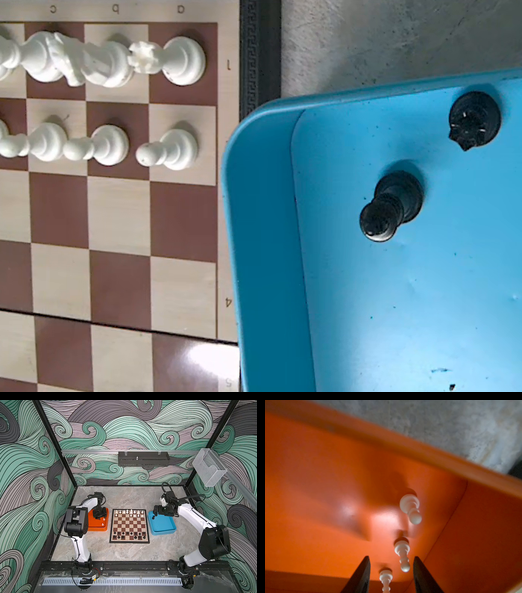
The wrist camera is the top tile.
Give me the depth of point (205, 92). (Unit: mm) 218 millimeters
Give me the depth of point (358, 234). (Unit: mm) 210 millimeters
Give me the depth of point (502, 10). (Unit: mm) 170 millimeters
Give me the depth of point (462, 178). (Unit: mm) 186 millimeters
Give me the depth of point (100, 292). (Unit: mm) 259 millimeters
